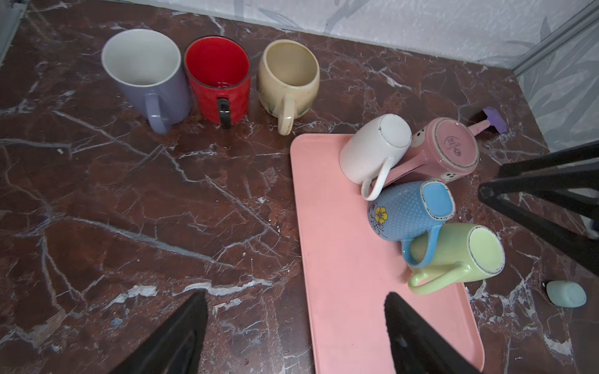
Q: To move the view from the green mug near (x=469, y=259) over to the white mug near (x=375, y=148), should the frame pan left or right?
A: Left
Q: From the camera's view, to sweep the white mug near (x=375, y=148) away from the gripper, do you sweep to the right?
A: Yes
